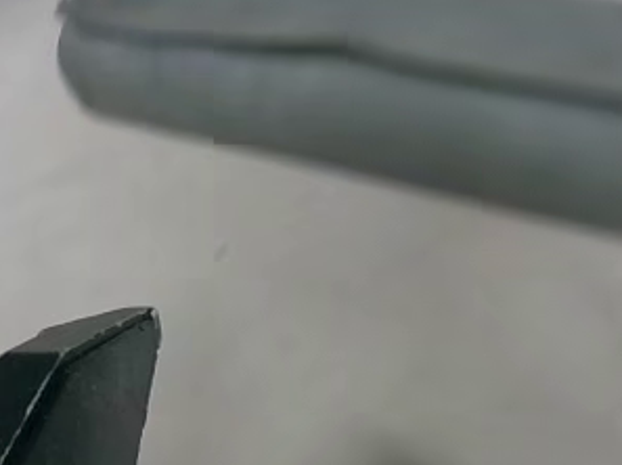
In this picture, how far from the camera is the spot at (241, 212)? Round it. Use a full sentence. The spot at (241, 212) has a depth from the camera of 19cm.
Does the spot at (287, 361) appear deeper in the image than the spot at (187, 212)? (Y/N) N
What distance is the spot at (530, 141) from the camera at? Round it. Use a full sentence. The scene depth at the spot at (530, 141) is 16cm.
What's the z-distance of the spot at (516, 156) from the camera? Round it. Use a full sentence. From where the picture was taken, the spot at (516, 156) is about 16cm away.
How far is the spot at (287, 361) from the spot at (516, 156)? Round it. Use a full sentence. The distance from the spot at (287, 361) to the spot at (516, 156) is 6cm.
